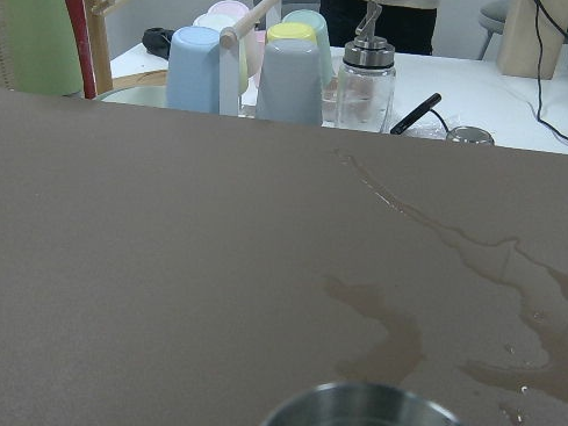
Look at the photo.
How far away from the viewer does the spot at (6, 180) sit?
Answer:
403 mm from the camera.
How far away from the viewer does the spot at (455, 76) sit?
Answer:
1009 mm from the camera.
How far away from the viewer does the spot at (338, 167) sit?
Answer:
442 mm from the camera.
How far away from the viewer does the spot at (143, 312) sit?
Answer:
291 mm from the camera.
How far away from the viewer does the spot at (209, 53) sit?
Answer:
543 mm from the camera.
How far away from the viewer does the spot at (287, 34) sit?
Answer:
590 mm from the camera.
